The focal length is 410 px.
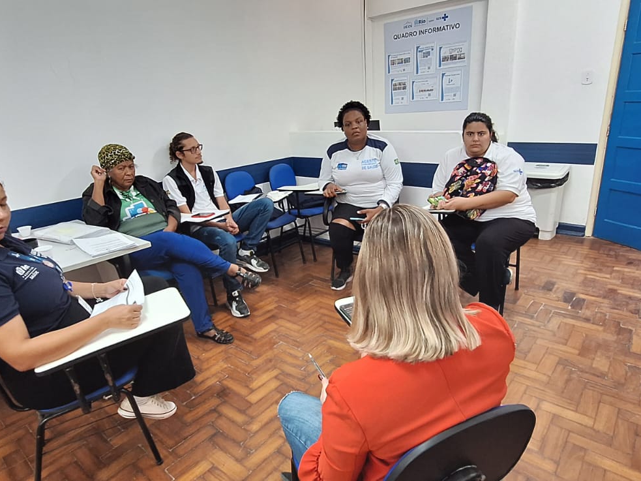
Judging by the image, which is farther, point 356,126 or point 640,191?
point 640,191

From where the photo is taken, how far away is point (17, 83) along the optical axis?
7.60ft

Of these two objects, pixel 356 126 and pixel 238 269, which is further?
pixel 356 126

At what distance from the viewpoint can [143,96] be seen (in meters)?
2.94

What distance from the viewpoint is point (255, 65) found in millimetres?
3696

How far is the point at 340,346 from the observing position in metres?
2.55

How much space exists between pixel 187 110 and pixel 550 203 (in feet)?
11.0

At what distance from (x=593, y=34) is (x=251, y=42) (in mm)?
2917

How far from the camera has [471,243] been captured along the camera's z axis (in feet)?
9.29

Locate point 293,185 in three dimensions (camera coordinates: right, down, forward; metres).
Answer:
(-0.30, -0.56, 4.18)

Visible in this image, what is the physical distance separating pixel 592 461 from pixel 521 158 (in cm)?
169

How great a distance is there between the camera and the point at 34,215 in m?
2.48

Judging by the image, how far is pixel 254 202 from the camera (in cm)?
330

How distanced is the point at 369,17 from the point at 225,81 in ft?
7.41

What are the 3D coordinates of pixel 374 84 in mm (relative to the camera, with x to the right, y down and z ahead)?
(627, -1905, 5167)

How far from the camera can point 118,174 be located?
8.42ft

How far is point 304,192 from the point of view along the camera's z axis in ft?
12.1

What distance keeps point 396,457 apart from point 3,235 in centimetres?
145

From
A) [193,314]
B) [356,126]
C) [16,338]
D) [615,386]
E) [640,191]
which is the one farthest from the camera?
[640,191]

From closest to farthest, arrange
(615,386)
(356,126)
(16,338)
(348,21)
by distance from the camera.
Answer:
(16,338), (615,386), (356,126), (348,21)

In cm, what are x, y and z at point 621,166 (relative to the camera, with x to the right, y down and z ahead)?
(262, -66, 397)

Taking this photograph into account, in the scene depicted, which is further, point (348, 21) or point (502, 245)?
point (348, 21)

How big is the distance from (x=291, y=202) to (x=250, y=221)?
1.77 feet
